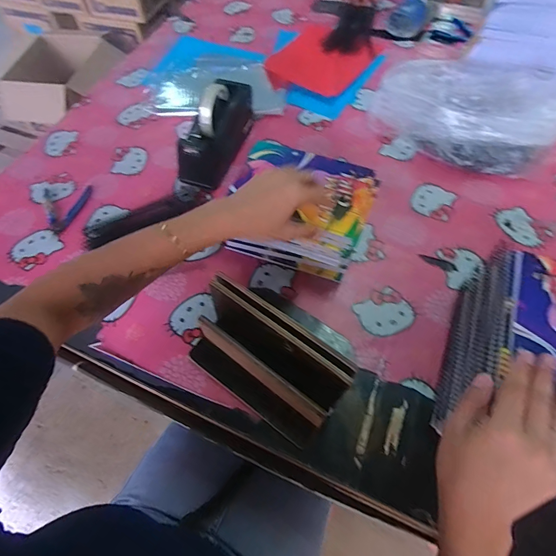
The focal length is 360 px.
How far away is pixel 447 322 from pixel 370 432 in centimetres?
19.9

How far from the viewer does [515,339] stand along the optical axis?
37.8 cm

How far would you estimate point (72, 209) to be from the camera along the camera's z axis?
62.5cm

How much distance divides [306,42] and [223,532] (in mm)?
1067

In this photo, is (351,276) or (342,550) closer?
(351,276)

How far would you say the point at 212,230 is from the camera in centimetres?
41.0

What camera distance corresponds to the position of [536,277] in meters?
0.416

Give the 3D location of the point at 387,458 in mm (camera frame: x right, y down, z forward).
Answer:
(133, 222, 451)

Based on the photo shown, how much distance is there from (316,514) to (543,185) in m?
0.705

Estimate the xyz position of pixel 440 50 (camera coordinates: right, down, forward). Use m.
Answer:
(0.393, -0.557, 0.920)

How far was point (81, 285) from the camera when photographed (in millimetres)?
347

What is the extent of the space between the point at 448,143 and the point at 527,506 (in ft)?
1.879

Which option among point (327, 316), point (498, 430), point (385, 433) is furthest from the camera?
point (327, 316)

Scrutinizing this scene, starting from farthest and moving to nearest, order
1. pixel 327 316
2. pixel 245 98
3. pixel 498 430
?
pixel 245 98 > pixel 327 316 > pixel 498 430

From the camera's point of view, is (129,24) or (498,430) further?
(129,24)

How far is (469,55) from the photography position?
2.569 feet

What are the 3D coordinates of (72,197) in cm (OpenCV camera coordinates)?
(-38.6, -15.2, 64.5)

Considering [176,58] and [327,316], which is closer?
[327,316]

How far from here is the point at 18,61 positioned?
197.4cm

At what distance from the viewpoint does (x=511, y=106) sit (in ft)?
2.062

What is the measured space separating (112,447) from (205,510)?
88.6cm

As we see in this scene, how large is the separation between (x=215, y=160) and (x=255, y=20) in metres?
0.616

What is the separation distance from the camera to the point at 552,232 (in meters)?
0.636
